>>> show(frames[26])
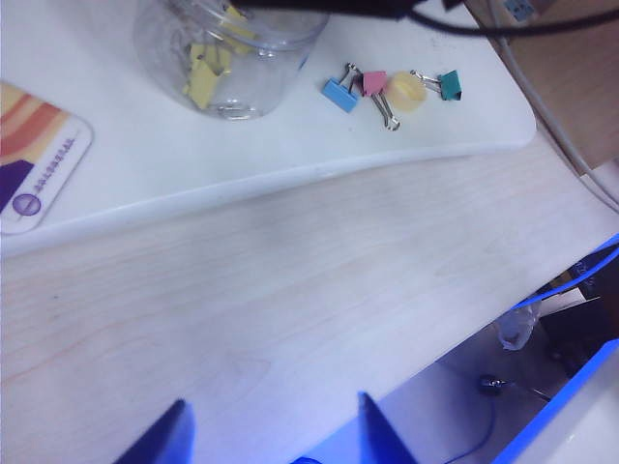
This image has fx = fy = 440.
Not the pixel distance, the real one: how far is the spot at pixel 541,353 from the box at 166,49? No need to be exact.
approx. 1563 millimeters
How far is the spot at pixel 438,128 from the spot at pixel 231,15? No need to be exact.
approx. 205 millimeters
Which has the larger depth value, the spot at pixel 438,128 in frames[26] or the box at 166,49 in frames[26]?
the spot at pixel 438,128 in frames[26]
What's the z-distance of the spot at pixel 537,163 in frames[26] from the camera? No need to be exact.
approx. 545 millimeters
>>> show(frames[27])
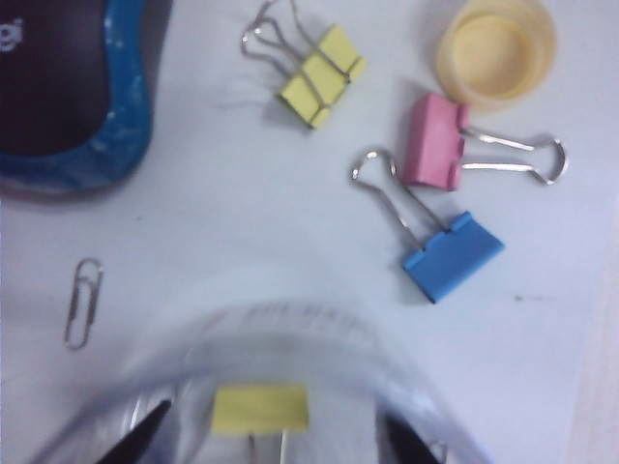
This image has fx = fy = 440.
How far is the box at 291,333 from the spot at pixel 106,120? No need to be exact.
approx. 78 millimeters
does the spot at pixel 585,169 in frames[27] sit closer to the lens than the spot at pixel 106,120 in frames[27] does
no
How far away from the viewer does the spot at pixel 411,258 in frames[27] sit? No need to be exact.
approx. 130 millimeters
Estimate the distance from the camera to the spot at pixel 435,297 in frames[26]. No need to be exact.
approx. 368 millimeters
